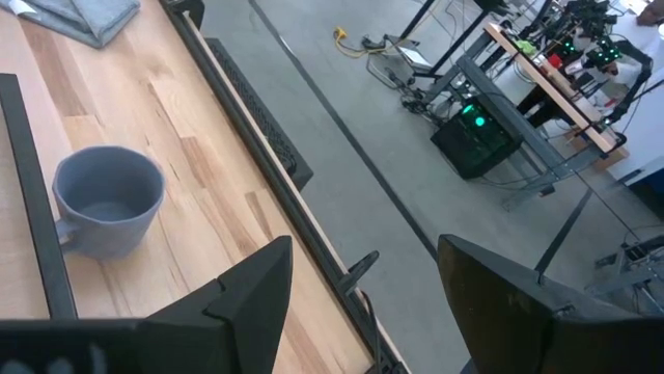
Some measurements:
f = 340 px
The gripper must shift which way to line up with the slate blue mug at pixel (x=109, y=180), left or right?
Left
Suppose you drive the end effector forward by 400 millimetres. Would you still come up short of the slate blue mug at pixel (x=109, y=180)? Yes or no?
No
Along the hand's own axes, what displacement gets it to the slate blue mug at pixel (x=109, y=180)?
Left: 246 millimetres / down: 59 millimetres / forward: 235 millimetres
